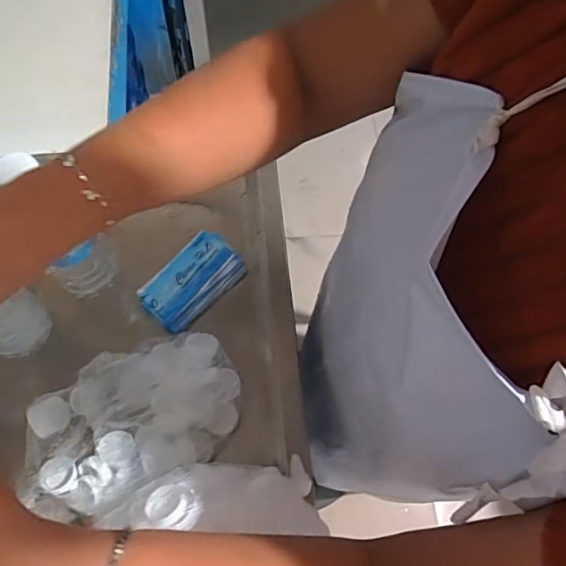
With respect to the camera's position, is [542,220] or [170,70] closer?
[542,220]

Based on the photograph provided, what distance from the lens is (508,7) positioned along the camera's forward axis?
245 millimetres

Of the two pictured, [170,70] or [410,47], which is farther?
[170,70]

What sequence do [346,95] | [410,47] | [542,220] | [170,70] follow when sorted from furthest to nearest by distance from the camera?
[170,70] > [346,95] > [410,47] > [542,220]

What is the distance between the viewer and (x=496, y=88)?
260mm

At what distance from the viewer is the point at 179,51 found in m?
1.58

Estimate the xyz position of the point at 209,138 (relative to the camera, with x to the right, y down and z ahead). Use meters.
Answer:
(-0.048, -0.094, 0.340)

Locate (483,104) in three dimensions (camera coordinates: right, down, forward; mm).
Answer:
(101, -90, 264)

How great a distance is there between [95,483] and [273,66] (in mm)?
377

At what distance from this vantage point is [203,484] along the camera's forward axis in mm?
416

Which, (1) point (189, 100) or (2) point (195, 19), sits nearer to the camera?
(1) point (189, 100)

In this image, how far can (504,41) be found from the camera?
0.25 m

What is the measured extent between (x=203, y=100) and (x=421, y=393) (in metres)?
0.23

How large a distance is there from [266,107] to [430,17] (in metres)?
0.12

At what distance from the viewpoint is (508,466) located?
0.26 meters

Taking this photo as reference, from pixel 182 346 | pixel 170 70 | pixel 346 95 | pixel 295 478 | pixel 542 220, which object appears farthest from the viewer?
pixel 170 70

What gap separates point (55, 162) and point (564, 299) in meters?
0.27

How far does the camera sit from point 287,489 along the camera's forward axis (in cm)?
42.7

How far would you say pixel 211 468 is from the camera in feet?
1.42

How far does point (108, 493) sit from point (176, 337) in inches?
5.97

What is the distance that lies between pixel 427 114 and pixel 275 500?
31.3 cm

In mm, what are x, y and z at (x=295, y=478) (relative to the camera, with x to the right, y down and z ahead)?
(10, 162, 431)

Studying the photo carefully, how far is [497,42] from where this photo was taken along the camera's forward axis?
9.99 inches
